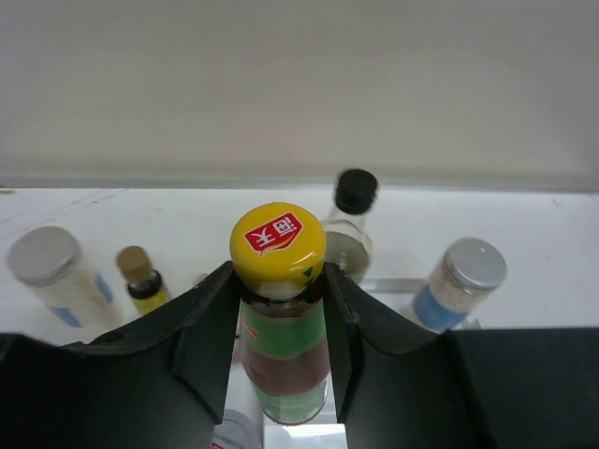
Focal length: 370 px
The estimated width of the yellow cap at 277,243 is 3.2 cm.
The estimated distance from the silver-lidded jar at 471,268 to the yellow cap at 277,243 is 29.2 cm.
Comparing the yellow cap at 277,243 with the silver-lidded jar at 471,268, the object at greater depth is the silver-lidded jar.
